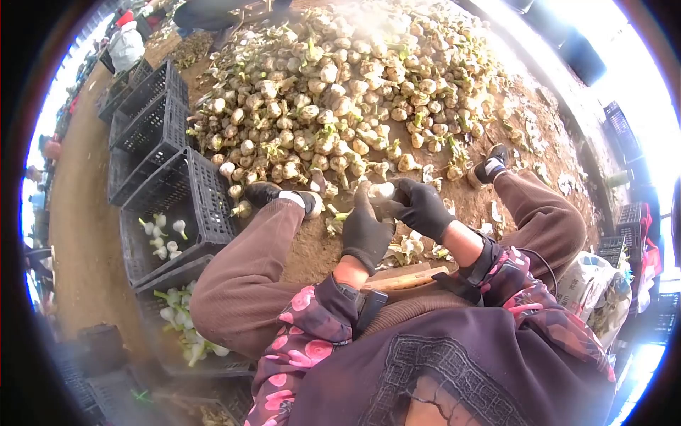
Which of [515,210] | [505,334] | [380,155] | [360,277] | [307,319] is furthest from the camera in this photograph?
[380,155]

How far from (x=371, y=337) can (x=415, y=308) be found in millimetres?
109

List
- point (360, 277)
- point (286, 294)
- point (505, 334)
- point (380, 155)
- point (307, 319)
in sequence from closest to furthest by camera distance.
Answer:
point (505, 334)
point (307, 319)
point (360, 277)
point (286, 294)
point (380, 155)

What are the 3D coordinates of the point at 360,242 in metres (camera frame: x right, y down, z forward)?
(0.006, 0.034, 0.323)

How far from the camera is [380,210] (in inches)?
15.40

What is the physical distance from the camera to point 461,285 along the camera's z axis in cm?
33.1

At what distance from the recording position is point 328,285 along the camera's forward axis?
0.305m

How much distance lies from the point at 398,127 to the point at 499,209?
47.0 centimetres

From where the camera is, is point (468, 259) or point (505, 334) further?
point (468, 259)

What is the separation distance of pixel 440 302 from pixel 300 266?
441 mm

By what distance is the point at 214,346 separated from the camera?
48.7cm

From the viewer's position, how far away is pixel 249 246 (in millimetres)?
394

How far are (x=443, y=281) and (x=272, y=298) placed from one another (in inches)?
12.06

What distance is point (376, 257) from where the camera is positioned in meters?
0.319

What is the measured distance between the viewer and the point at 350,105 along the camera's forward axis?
0.587 meters

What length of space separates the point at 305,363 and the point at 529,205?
58.3cm

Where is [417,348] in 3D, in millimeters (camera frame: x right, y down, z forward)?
(63, 132, 191)

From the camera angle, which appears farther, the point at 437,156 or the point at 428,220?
the point at 437,156

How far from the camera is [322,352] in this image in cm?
27.6

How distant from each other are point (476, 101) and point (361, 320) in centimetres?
78.2

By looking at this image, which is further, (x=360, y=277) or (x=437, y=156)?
(x=437, y=156)

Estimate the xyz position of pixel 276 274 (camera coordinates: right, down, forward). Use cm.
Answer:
(-16.5, 11.3, 42.6)

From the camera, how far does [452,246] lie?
0.329 meters
